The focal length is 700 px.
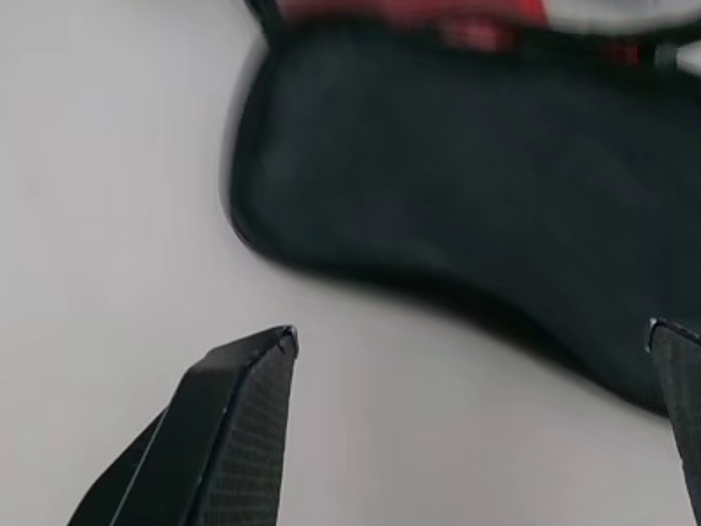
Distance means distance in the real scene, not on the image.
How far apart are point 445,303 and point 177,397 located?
13.6 centimetres

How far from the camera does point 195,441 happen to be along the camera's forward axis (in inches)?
2.74

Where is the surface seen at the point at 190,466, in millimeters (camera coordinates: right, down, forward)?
(-15, 19, 67)

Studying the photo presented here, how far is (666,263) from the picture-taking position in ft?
0.70

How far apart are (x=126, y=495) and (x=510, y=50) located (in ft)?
0.77

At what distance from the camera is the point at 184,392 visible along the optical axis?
0.253ft

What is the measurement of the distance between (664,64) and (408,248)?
5.27 inches

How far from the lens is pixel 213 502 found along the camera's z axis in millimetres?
66

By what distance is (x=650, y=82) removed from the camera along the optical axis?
0.26 m

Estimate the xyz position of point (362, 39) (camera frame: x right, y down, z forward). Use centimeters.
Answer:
(0.5, -8.1, 25.6)

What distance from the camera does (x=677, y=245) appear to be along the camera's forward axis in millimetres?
220

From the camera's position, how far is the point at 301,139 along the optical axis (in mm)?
233

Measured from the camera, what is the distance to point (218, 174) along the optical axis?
0.24m

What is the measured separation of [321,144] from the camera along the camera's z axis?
0.23 meters

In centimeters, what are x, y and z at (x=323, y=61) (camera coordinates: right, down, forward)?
(-0.9, -7.1, 25.0)
